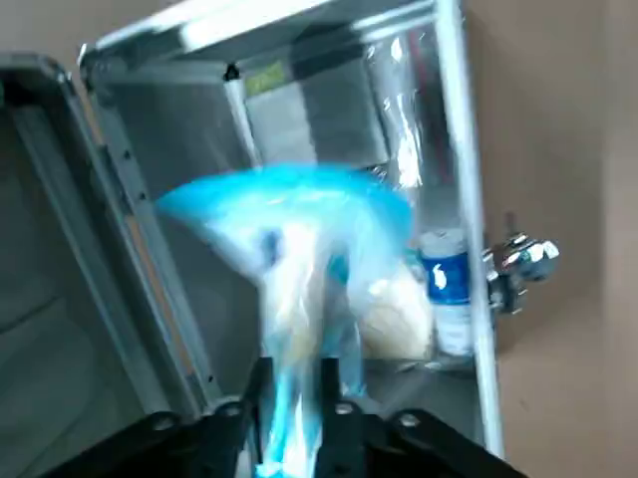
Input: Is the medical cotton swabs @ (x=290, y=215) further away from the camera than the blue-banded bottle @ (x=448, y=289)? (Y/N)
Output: N.
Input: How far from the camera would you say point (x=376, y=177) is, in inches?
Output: 10.1 inches.
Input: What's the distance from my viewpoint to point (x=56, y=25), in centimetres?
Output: 31.4 centimetres.
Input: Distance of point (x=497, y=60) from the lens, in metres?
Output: 0.215 metres.
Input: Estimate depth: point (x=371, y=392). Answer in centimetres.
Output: 27.8 centimetres.
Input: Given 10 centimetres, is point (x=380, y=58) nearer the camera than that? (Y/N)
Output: N.
